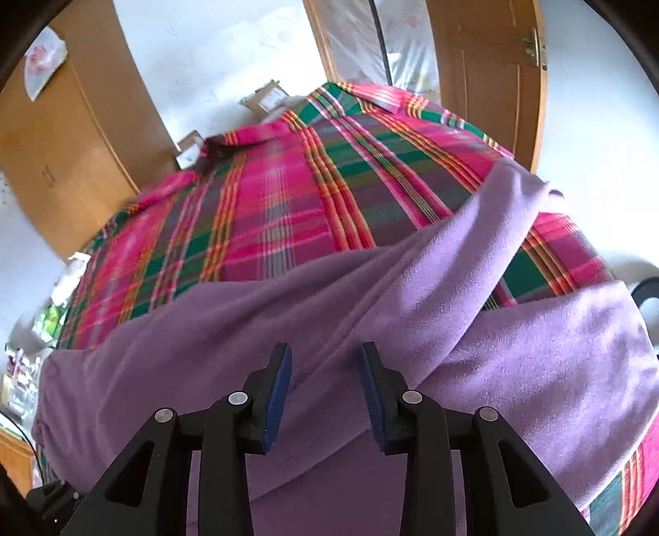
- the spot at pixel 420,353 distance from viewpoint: 12 centimeters
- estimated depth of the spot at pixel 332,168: 29 centimeters
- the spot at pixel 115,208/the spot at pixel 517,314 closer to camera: The spot at pixel 517,314
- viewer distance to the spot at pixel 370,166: 27 centimeters
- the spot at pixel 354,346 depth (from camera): 12 centimeters
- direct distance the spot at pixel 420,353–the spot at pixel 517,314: 7 centimeters
